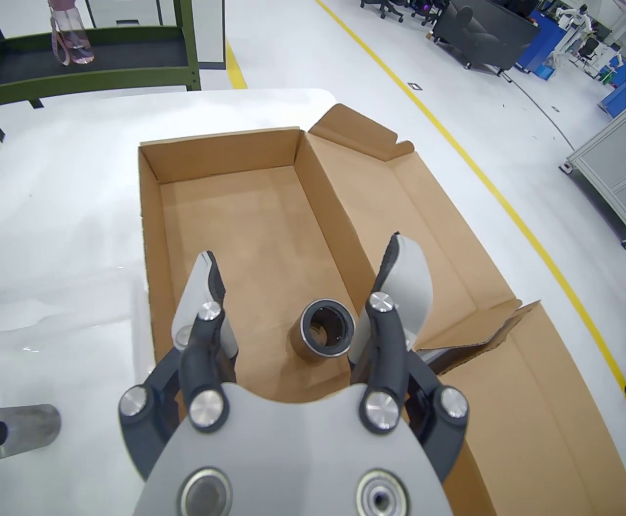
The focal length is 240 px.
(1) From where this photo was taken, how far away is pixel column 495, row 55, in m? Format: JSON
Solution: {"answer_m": 2.531}
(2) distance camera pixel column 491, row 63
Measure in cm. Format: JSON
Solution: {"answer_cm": 261.4}
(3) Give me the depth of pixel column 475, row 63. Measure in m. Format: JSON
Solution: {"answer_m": 2.583}
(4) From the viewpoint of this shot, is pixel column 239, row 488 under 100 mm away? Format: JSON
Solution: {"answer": true}
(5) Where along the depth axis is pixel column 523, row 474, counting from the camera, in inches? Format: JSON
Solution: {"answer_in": 7.7}
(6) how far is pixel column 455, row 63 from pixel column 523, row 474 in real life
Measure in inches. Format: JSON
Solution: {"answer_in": 152.5}
